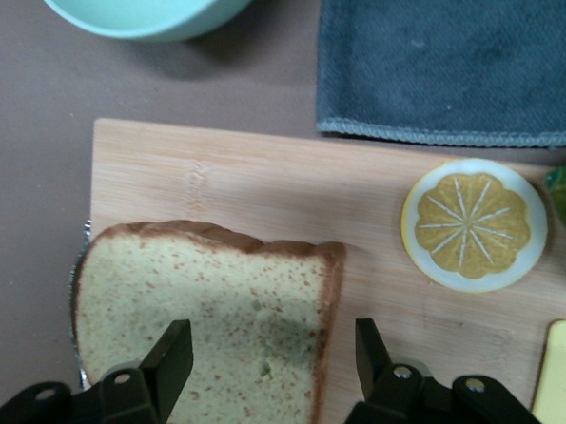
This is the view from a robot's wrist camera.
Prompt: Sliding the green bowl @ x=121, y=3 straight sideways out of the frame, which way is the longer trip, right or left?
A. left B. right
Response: B.

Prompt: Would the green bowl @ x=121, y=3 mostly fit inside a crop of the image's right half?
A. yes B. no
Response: B.

